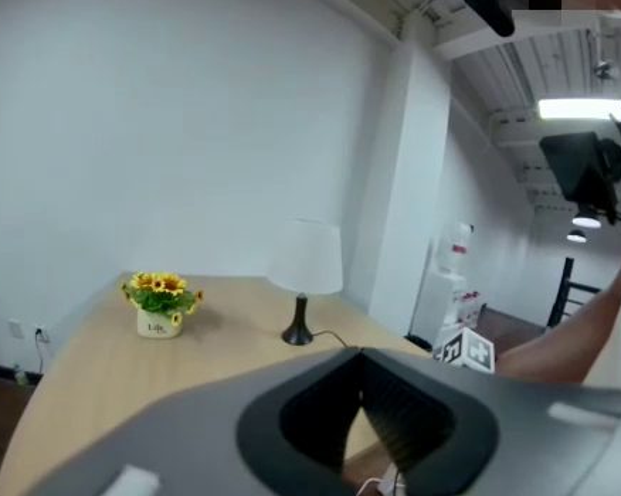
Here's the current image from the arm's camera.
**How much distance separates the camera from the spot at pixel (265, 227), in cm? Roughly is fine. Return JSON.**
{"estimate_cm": 110}

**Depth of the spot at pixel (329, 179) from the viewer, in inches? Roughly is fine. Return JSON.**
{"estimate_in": 47}

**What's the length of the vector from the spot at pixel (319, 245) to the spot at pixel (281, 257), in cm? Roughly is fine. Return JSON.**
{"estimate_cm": 10}

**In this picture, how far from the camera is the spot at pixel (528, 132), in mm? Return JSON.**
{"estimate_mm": 1594}

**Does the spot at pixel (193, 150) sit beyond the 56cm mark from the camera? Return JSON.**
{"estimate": true}

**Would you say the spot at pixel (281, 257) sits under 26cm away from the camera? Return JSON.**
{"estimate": false}

